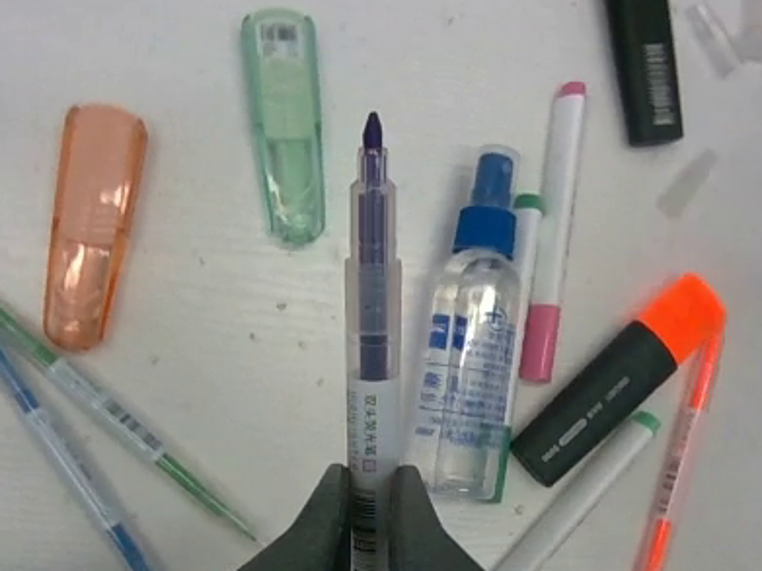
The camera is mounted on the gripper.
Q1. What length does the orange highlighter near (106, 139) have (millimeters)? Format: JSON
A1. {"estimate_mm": 86}

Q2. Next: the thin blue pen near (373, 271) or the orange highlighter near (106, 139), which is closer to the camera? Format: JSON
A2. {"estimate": "thin blue pen"}

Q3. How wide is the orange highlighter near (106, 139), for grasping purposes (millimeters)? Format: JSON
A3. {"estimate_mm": 25}

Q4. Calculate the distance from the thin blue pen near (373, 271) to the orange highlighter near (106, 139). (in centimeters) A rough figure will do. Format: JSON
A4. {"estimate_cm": 17}

